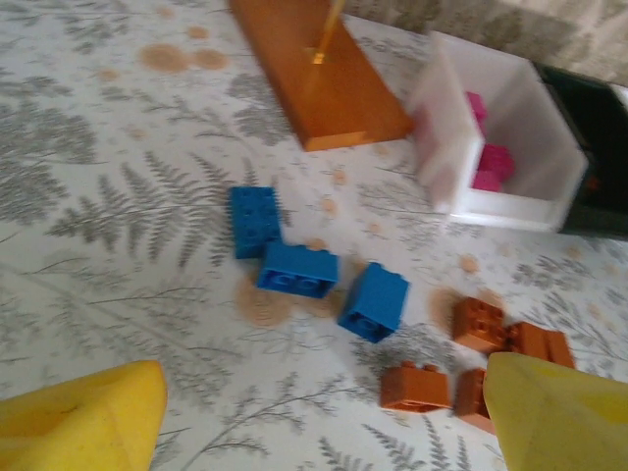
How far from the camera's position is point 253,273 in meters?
0.262

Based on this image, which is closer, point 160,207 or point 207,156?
point 160,207

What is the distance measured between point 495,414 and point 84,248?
23.8cm

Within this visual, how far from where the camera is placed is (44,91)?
282 millimetres

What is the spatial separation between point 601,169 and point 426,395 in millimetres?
366

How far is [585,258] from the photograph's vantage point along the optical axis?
0.387 m

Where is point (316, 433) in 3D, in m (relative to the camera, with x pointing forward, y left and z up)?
(0.223, 0.001, -0.116)

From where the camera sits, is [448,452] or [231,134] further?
[231,134]

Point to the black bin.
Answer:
[600,167]

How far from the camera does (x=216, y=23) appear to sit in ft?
1.273

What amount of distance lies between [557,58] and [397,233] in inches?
19.94

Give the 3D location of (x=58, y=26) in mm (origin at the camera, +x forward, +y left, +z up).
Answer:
(319, 218, 177)

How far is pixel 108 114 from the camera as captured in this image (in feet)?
0.952

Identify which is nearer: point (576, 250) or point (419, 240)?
point (419, 240)

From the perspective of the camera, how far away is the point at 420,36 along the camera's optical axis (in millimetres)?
515

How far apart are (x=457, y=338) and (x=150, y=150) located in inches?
10.54

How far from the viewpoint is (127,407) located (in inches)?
3.05

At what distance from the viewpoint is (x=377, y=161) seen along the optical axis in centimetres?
36.0
